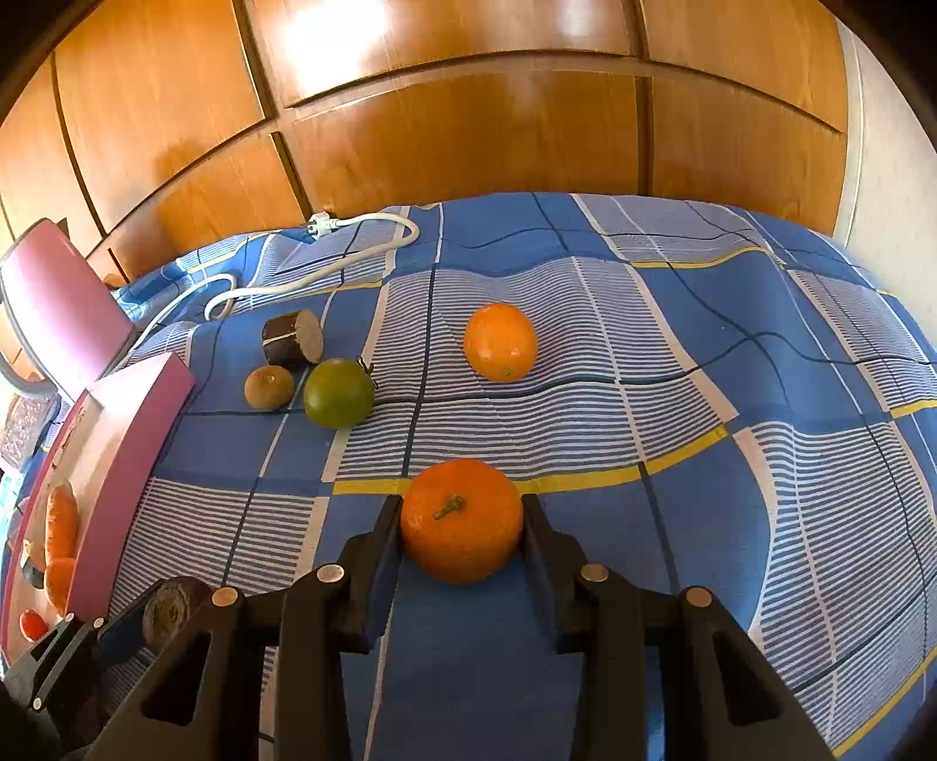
Query: I'm about to grab the orange fruit located at <499, 345>. How wide is it? Report lengths in mm.
Result: 33
Query: i need the depth for the blue checked bedcover
Report lengths in mm.
Result: 122
